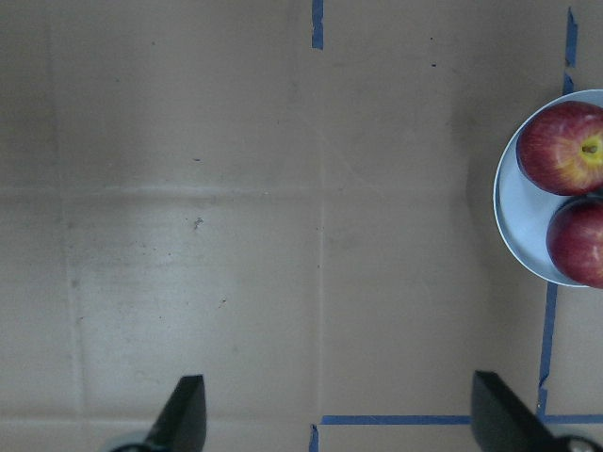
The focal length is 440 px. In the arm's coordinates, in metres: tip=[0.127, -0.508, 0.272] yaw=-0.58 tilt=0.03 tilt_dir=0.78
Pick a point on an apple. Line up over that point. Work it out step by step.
Apple: at (560, 143)
Spot straight below the gripper: (316, 265)
Gap right in the picture ≈ 0.193 m
Gap up in the picture ≈ 0.104 m
Picture right, in the arm's axes = (cos(yaw), sin(yaw)) = (cos(-0.58), sin(-0.58)) = (0.836, -0.548)
Picture up, in the arm's axes = (-sin(yaw), cos(yaw)) = (0.548, 0.836)
Move = gap right × picture right + gap up × picture up = 0.193 × (0.836, -0.548) + 0.104 × (0.548, 0.836) = (0.218, -0.019) m
Target = tip + move = (0.127, -0.508) + (0.218, -0.019) = (0.345, -0.527) m
Length of the move = √(0.218² + (-0.019)²) = 0.219 m
Lined up to begin with (within 0.02 m)? 0.219 ≥ 0.02, so no
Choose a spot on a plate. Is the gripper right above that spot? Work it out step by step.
Plate: at (524, 207)
Spot straight below the gripper: (316, 265)
Gap right in the picture ≈ 0.198 m
Gap up in the picture ≈ 0.051 m
Picture right, in the arm's axes = (cos(yaw), sin(yaw)) = (cos(-0.58), sin(-0.58)) = (0.836, -0.548)
Picture up, in the arm's axes = (-sin(yaw), cos(yaw)) = (0.548, 0.836)
Move = gap right × picture right + gap up × picture up = 0.198 × (0.836, -0.548) + 0.051 × (0.548, 0.836) = (0.193, -0.066) m
Target = tip + move = (0.127, -0.508) + (0.193, -0.066) = (0.320, -0.574) m
Length of the move = √(0.193² + (-0.066)²) = 0.204 m
Lined up (within 0.02 m)? 0.204 ≥ 0.02, so no
